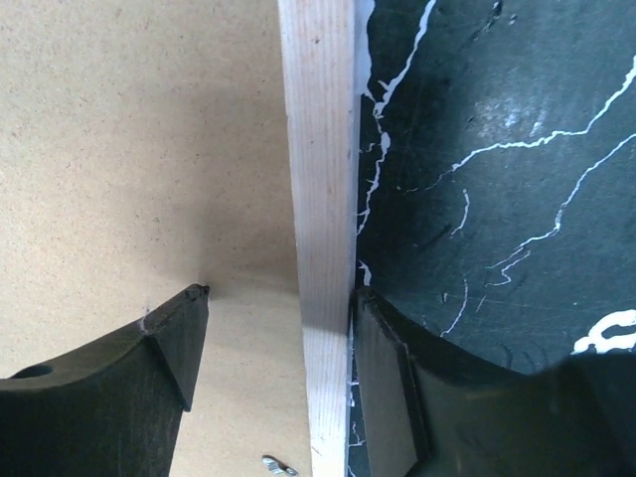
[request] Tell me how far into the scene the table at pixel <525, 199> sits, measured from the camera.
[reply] 4.8 inches
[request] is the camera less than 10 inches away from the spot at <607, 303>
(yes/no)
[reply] Yes
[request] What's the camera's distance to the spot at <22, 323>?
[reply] 7.3 inches
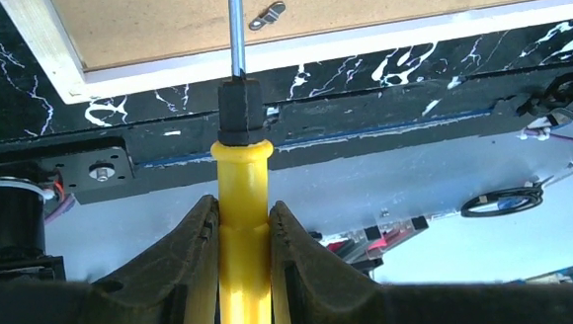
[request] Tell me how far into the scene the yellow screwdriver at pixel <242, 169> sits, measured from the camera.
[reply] 4.9 inches
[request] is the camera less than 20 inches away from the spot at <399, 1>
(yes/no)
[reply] Yes
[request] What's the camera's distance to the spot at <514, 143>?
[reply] 23.2 inches
